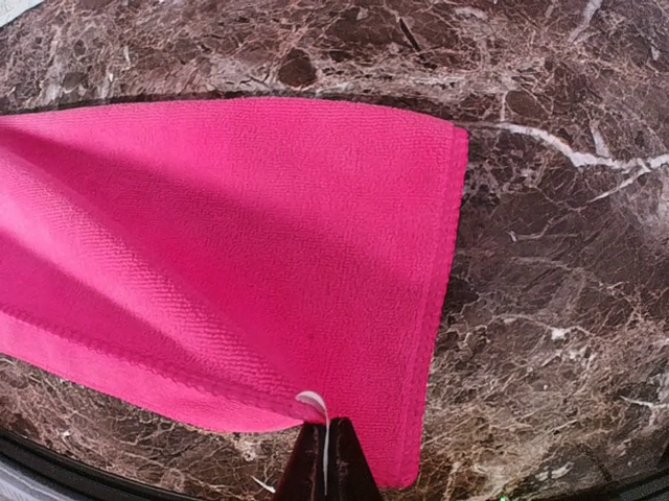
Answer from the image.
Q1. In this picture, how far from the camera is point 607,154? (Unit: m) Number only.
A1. 0.130

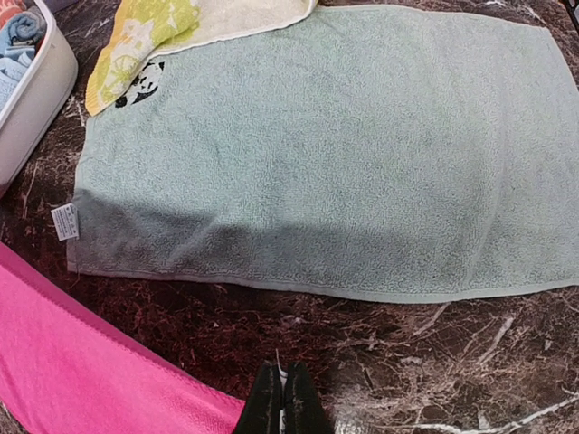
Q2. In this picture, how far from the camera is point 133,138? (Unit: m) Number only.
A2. 0.251

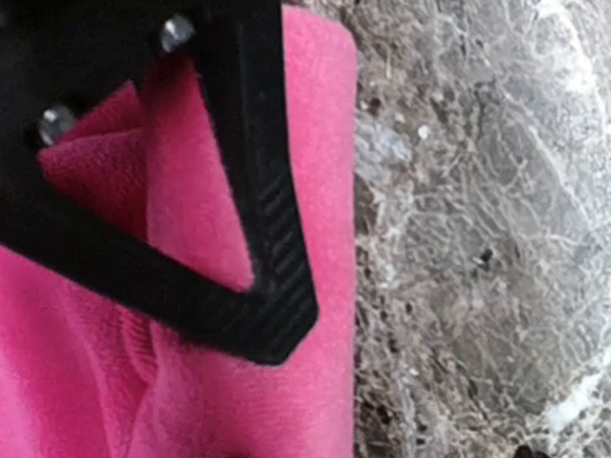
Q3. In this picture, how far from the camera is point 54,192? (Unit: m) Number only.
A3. 0.071

